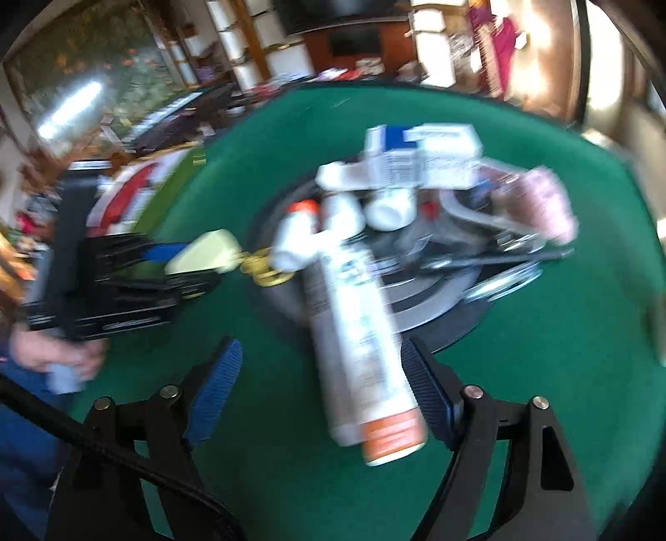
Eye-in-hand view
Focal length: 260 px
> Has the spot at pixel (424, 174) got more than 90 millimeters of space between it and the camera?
Yes.
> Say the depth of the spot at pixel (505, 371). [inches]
4.7
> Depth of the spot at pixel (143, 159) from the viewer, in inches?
15.7
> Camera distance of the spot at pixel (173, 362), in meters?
0.183
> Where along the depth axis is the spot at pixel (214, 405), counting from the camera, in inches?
2.9
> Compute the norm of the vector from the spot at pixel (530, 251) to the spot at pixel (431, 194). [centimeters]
10.4
